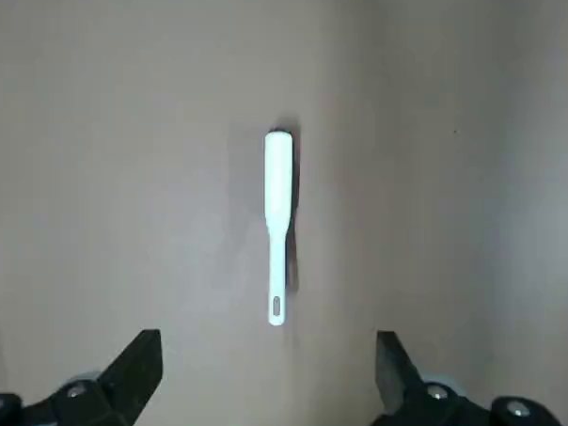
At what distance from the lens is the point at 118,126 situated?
0.569 meters

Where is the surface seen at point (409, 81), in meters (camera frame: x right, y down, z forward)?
(0.190, -0.199, 0.549)

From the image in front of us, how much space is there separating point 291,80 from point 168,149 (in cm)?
21.7

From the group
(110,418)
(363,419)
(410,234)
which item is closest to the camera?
(110,418)

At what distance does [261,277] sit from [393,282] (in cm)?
21.7

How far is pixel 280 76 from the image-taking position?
1.812ft

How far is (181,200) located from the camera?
0.584 m

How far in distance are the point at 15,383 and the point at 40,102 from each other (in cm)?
48.4

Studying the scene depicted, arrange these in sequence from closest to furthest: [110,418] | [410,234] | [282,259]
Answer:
[110,418] < [282,259] < [410,234]

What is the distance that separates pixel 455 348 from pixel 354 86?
0.467m

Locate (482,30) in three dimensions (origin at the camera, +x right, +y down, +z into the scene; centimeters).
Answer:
(29.6, -27.1, 53.6)

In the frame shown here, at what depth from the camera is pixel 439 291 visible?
1.955 ft

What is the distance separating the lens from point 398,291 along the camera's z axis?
0.598 m

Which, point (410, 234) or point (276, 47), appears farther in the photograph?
point (410, 234)

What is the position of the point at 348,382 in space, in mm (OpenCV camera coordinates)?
(112, 294, 624)

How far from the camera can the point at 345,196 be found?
0.577 metres

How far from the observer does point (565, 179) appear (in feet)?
1.855

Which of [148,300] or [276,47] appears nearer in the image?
[276,47]

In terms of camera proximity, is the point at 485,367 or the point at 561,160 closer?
the point at 561,160

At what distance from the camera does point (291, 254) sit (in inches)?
23.34

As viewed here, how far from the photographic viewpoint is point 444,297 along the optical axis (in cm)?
59.7

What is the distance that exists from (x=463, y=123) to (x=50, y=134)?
0.641 meters

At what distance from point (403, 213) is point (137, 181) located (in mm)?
425
